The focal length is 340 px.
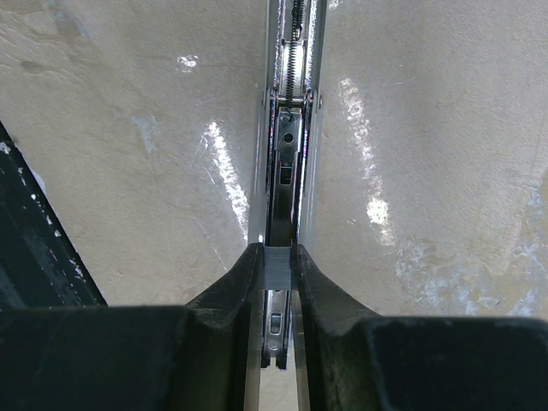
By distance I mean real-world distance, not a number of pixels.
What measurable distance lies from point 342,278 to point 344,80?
0.352 ft

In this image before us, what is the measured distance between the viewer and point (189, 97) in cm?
16.5

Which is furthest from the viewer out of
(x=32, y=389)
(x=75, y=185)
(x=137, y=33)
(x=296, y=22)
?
(x=75, y=185)

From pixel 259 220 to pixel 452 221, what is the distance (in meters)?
0.105

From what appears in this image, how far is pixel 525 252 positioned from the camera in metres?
0.187

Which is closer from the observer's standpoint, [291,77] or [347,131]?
[291,77]

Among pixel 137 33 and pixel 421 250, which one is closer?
pixel 137 33

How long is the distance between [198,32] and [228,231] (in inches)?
3.94

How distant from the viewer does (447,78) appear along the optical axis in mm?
159

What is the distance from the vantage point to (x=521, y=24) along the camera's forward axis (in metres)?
0.151

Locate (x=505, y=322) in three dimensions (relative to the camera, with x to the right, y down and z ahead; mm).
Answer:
(22, 11, 33)

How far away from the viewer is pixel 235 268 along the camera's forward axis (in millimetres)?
111

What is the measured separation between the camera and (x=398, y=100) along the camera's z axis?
0.535 ft

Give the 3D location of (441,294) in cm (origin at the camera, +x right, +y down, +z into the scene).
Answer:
(9.5, 4.9, 19.7)

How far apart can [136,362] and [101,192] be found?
6.87 inches

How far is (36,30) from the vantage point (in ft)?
0.514

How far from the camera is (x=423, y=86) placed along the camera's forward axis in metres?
0.161

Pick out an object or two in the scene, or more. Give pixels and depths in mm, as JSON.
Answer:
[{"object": "staples", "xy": [276, 267], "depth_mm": 154}]
